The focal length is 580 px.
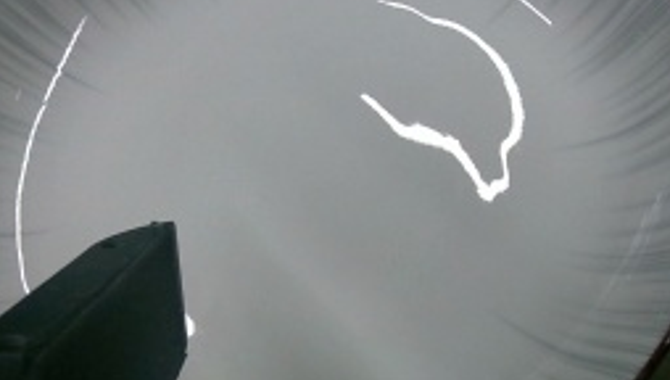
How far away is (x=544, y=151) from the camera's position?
15.0cm

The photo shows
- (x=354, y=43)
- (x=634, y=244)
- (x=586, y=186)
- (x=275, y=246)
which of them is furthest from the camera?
(x=354, y=43)

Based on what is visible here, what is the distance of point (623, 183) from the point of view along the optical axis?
126mm

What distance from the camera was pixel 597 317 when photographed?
0.366ft

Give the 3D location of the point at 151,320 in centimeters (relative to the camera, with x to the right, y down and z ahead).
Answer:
(-2.4, 1.8, 7.9)

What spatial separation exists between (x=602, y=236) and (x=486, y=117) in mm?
52

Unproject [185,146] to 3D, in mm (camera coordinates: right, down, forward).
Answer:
(-45, -13, 182)

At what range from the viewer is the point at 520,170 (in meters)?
0.15

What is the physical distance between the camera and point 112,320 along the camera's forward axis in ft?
0.23

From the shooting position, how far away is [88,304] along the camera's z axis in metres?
0.07

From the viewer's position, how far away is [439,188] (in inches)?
6.23

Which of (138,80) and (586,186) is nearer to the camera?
(586,186)

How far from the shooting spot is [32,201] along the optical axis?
0.570 ft

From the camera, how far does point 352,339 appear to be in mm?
139

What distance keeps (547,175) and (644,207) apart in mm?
32

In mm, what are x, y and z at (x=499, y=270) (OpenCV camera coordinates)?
(41, 20, 137)

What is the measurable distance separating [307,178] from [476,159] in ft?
0.16

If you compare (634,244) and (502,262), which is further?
(502,262)

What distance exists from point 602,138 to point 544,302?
4.4cm

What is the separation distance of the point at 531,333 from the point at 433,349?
0.075 ft

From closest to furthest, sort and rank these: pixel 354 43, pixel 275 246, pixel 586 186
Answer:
pixel 586 186, pixel 275 246, pixel 354 43
